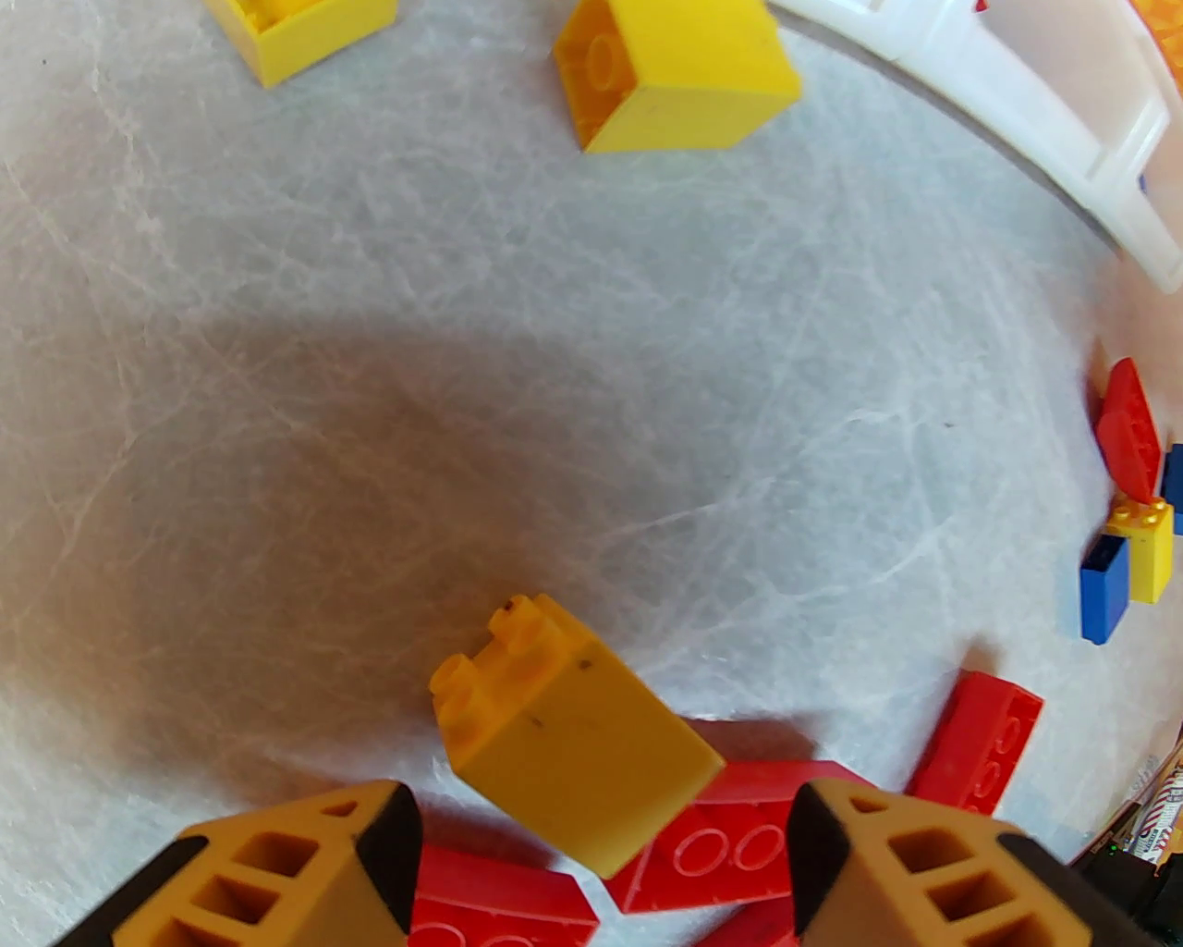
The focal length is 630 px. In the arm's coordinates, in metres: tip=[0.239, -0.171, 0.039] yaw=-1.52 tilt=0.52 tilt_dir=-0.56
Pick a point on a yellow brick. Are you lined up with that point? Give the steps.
Yellow brick: at (281, 37)
Where the gripper would land: (553, 780)
Offset right in the picture: about -0.051 m
Offset up in the picture: about 0.132 m
Picture right, in the arm's axes = (cos(yaw), sin(yaw)) = (cos(-1.52), sin(-1.52)) = (0.051, -0.999)
Picture up, in the arm's axes = (-sin(yaw), cos(yaw)) = (0.999, 0.051)
Move = offset right * picture right + offset up * picture up = -0.051 * (0.051, -0.999) + 0.132 * (0.999, 0.051) = (0.129, 0.058) m
Target = tip + move = (0.239, -0.171) + (0.129, 0.058) = (0.368, -0.113) m
Distance to move = sqrt(0.129^2 + 0.058^2) = 0.141 m
Lined up (within 0.02 m)? 0.141 >= 0.02, so no
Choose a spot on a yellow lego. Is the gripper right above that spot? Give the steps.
Yellow lego: at (548, 725)
Where the gripper would land: (553, 780)
Offset right in the picture: about 0.000 m
Offset up in the picture: about 0.010 m
Picture right, in the arm's axes = (cos(yaw), sin(yaw)) = (cos(-1.52), sin(-1.52)) = (0.051, -0.999)
Picture up, in the arm's axes = (-sin(yaw), cos(yaw)) = (0.999, 0.051)
Move = offset right * picture right + offset up * picture up = 0.000 * (0.051, -0.999) + 0.010 * (0.999, 0.051) = (0.010, 0.001) m
Target = tip + move = (0.239, -0.171) + (0.010, 0.001) = (0.249, -0.170) m
Distance to move = sqrt(0.010^2 + 0.001^2) = 0.010 m
Lined up (within 0.02 m)? 0.010 < 0.02, so yes
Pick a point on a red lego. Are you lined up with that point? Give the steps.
Red lego: at (975, 747)
Where the gripper would land: (553, 780)
Offset right in the picture: about 0.138 m
Offset up in the picture: about -0.035 m (measured parallel to the ground, though from here the point appears above the landing spot)
Picture right, in the arm's axes = (cos(yaw), sin(yaw)) = (cos(-1.52), sin(-1.52)) = (0.051, -0.999)
Picture up, in the arm's axes = (-sin(yaw), cos(yaw)) = (0.999, 0.051)
Move = offset right * picture right + offset up * picture up = 0.138 * (0.051, -0.999) + (-0.035) * (0.999, 0.051) = (-0.028, -0.140) m
Target = tip + move = (0.239, -0.171) + (-0.028, -0.140) = (0.211, -0.311) m
Distance to move = sqrt((-0.028)^2 + (-0.140)^2) = 0.143 m
Lined up (within 0.02 m)? 0.143 >= 0.02, so no
